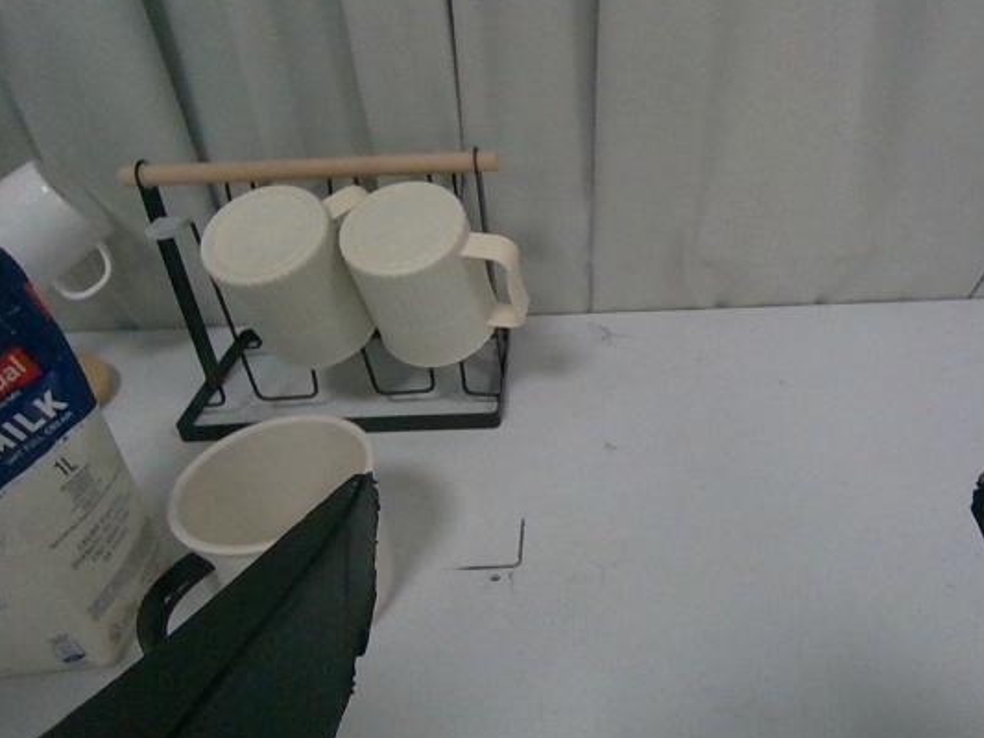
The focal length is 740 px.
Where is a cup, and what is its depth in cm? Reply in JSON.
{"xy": [412, 249], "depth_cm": 41.3}
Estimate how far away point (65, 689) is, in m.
0.353
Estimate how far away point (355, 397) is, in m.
0.531
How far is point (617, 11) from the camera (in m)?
0.475
